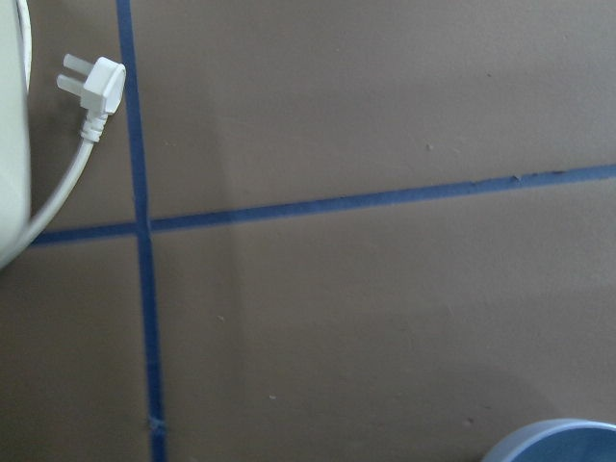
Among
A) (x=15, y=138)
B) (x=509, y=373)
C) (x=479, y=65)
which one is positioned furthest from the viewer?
(x=479, y=65)

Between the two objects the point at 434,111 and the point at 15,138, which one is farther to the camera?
the point at 434,111

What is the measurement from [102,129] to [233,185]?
0.097 metres

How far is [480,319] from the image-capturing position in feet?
1.021

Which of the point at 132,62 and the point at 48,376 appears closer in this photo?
the point at 48,376

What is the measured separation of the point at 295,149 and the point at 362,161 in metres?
0.049

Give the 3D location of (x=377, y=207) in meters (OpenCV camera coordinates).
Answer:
(0.049, -0.019, 0.317)

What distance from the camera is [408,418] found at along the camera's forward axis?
0.302 m

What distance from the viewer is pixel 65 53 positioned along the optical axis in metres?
0.320

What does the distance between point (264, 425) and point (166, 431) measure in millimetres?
64

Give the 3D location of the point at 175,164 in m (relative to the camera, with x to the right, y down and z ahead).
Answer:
(-0.094, -0.049, 0.316)

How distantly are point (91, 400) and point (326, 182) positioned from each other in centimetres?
21.7

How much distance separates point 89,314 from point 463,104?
0.302 meters

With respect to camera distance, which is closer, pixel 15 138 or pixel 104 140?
pixel 15 138

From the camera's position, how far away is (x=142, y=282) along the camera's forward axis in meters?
0.307

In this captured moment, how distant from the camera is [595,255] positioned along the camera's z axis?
1.046 ft

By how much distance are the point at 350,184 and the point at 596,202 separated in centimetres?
17.8

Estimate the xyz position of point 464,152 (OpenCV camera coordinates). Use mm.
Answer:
(113, -59, 323)

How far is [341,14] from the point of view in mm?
330

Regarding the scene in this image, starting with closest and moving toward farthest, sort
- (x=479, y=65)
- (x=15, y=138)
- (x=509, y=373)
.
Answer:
(x=15, y=138) < (x=509, y=373) < (x=479, y=65)

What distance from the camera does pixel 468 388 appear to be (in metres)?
0.306

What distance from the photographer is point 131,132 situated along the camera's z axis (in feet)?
1.039

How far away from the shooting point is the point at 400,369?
12.04 inches
